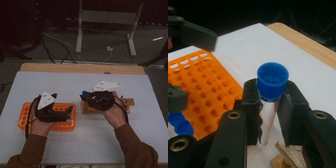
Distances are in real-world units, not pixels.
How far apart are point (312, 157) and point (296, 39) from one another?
1.657 feet

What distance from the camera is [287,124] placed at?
0.077m

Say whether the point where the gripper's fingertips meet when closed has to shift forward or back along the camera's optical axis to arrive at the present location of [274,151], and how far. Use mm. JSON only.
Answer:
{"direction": "forward", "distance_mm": 136}

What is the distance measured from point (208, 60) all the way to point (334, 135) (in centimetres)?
31.9

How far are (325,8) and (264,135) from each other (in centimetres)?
150.0

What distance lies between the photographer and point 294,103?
0.072 metres

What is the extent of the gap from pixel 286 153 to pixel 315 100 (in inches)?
7.33

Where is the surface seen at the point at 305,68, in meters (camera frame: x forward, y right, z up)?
(0.385, 0.136, 0.038)

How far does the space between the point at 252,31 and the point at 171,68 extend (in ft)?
1.009

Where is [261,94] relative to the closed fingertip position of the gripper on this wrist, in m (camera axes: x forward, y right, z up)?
(-0.036, -0.005, 0.001)

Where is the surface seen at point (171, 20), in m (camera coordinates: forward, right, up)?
(0.164, -0.087, 0.069)

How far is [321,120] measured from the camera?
0.210 ft

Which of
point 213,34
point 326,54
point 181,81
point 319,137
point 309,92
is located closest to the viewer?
point 319,137

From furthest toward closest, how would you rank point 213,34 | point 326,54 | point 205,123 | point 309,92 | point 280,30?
point 280,30 → point 326,54 → point 309,92 → point 205,123 → point 213,34

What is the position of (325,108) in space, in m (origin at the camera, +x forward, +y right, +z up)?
(0.304, 0.149, -0.049)

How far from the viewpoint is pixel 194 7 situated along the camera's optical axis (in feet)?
2.985

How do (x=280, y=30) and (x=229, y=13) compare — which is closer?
(x=280, y=30)

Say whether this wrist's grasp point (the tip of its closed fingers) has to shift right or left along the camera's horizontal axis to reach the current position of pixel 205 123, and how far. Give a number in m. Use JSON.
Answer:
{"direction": "left", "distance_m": 0.080}

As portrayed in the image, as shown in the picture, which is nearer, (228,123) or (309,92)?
(228,123)

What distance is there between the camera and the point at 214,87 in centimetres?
28.2

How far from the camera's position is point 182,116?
6.39 inches

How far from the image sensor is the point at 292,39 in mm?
518

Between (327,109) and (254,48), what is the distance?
258mm

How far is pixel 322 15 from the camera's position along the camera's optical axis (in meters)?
1.344

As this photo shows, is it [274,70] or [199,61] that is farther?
[199,61]

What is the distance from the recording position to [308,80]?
35.8cm

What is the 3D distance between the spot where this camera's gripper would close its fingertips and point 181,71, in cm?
25.8
